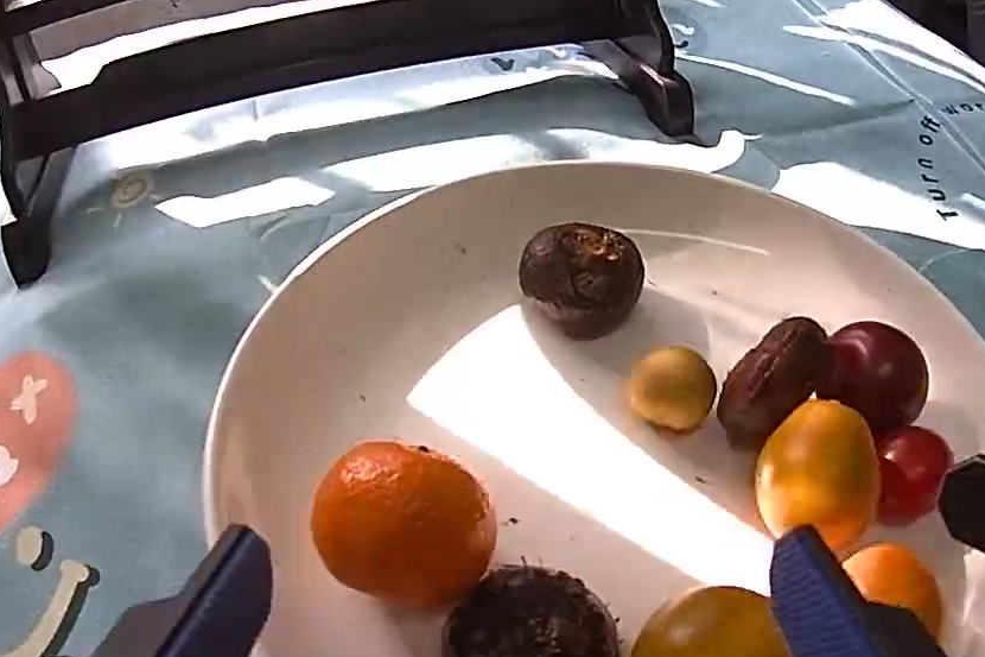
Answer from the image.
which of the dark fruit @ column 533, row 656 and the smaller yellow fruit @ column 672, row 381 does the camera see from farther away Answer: the smaller yellow fruit
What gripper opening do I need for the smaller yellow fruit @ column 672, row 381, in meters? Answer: 0.027 m
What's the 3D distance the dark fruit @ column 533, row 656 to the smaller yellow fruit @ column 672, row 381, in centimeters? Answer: 9.7 cm
